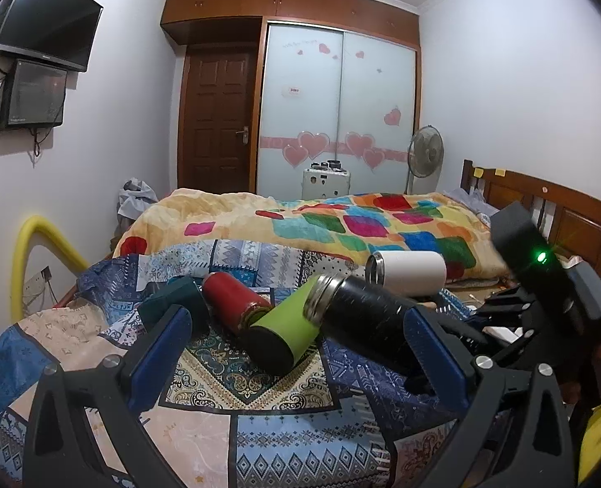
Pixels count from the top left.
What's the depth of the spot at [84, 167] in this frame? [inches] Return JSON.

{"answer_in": 41.9}

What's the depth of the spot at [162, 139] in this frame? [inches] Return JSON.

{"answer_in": 88.9}

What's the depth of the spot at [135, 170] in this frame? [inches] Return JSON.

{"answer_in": 69.0}

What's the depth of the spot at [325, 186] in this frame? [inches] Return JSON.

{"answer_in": 74.7}

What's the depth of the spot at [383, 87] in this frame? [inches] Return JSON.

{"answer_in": 78.4}

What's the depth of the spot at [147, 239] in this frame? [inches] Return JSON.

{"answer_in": 26.8}

